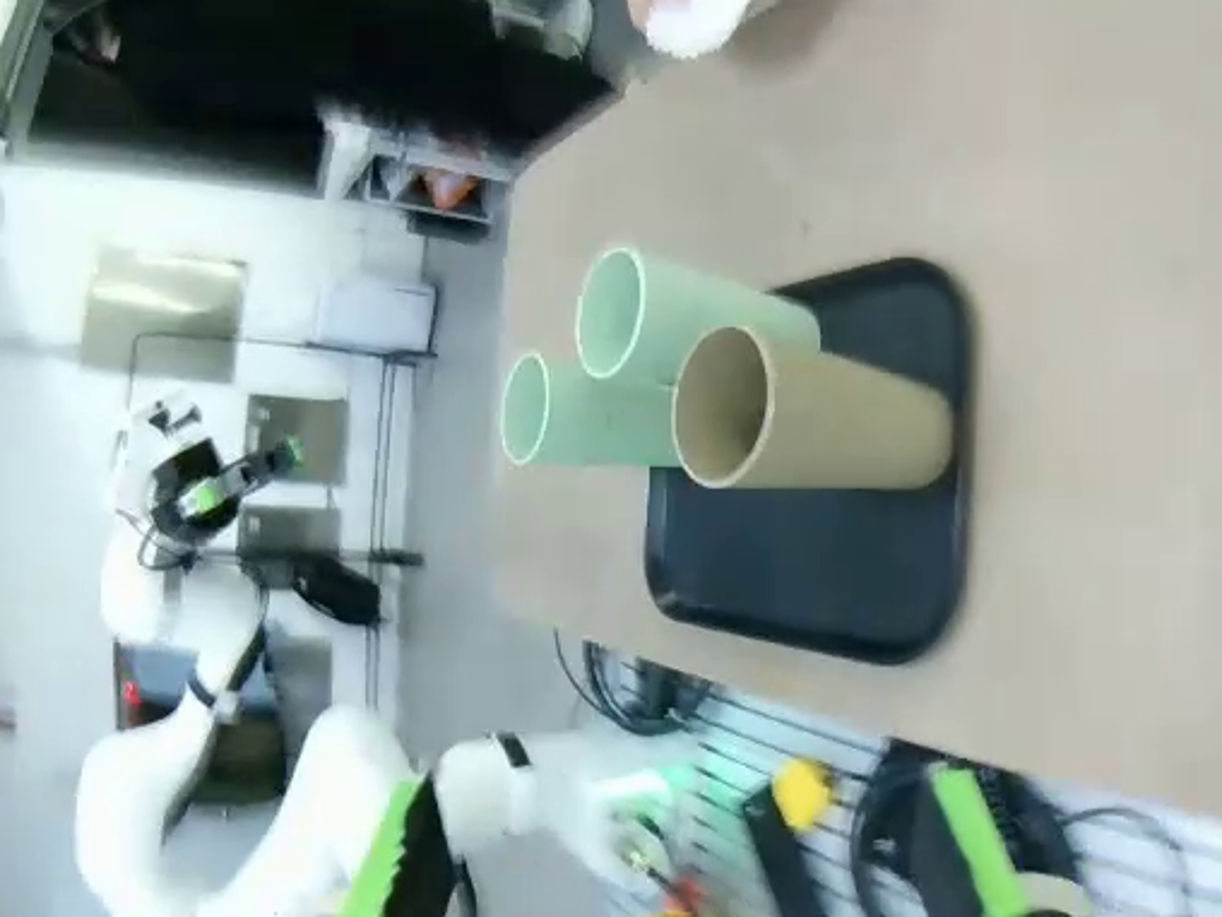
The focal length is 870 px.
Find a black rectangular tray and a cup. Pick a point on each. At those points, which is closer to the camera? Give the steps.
Black rectangular tray: pixel (838, 574), depth ≈ 59.2 cm
Cup: pixel (645, 309), depth ≈ 51.4 cm
Comparison: 51.4 < 59.2
Answer: cup
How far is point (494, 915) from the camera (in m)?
3.357
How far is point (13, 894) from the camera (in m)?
3.151
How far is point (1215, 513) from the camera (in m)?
0.371
